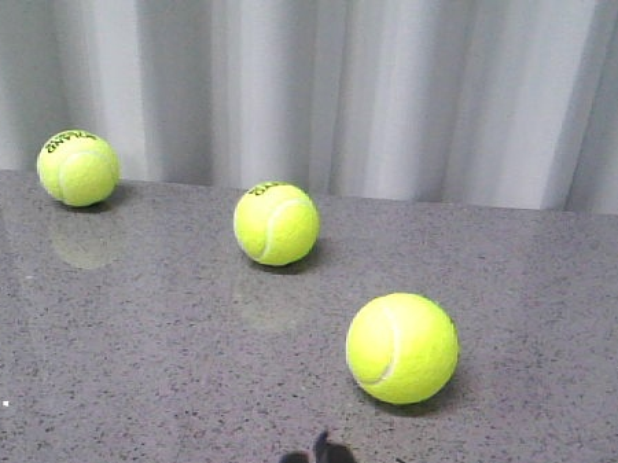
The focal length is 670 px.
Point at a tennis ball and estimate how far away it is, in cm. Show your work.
Position in the image: (401, 340)
Edges: (346, 348), (458, 348)
Span in pixels = 458 − 346 = 112 px
True span ≈ 6.4 cm
Depth = focal length × true span / span in pixels = 670 × 6.4 / 112 = 38.3 cm
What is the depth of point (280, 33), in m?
0.597
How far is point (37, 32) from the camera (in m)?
0.638
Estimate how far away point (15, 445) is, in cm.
36.9
